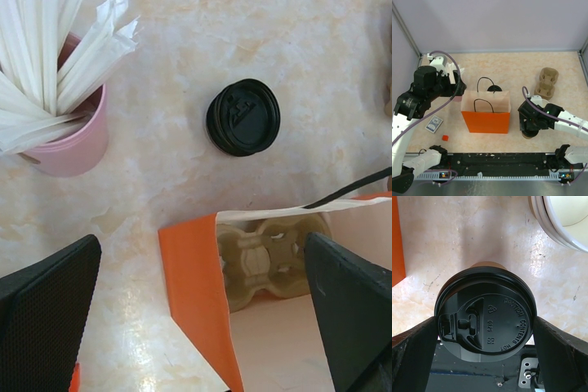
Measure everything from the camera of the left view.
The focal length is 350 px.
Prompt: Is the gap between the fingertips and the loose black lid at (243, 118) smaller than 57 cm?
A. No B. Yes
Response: B.

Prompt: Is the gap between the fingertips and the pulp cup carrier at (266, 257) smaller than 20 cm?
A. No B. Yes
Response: A.

